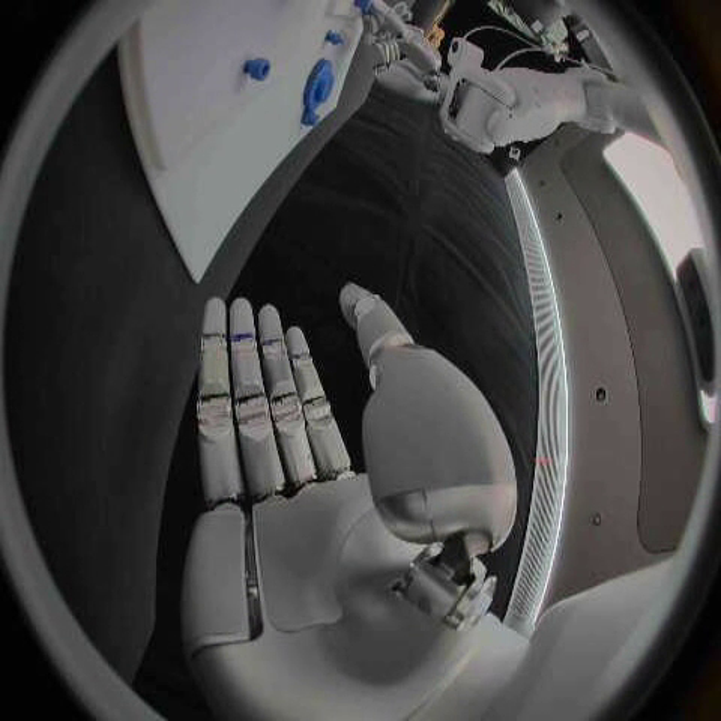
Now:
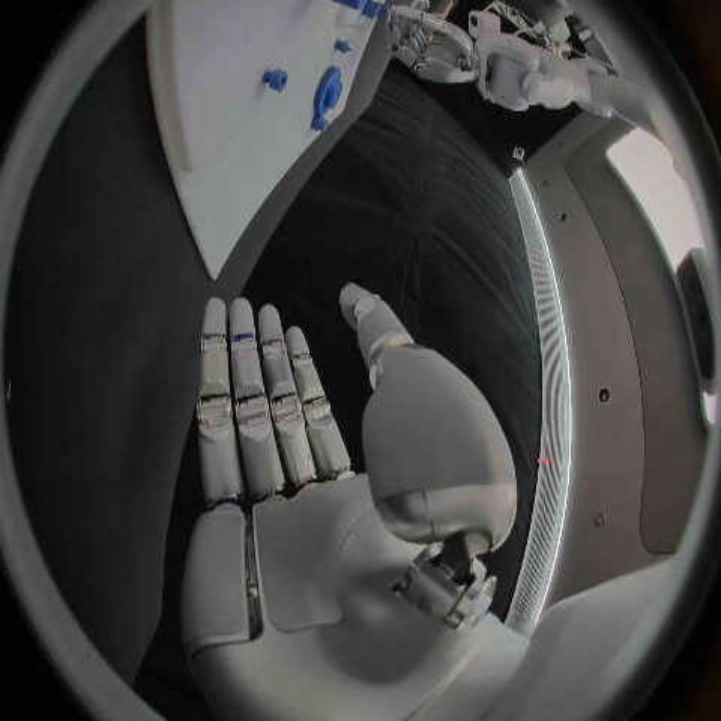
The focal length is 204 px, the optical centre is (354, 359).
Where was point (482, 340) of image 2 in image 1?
[479, 341]
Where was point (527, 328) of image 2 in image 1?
[525, 329]
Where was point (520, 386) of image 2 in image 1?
[517, 387]
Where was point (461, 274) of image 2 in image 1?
[458, 274]
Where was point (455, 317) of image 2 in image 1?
[452, 318]
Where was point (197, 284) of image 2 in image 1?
[179, 286]
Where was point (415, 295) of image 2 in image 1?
[411, 296]
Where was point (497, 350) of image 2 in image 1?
[495, 351]
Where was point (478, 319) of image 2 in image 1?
[475, 319]
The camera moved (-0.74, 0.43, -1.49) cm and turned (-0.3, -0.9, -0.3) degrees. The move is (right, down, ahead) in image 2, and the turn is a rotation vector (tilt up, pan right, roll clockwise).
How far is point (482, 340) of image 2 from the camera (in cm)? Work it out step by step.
Same point in image 1: (479, 341)
Lens distortion: too large to triangulate
Depth by eye ≈ 113.9 cm
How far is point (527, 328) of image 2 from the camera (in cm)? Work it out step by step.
Same point in image 1: (525, 329)
Lens distortion: too large to triangulate
Depth by eye ≈ 154.1 cm
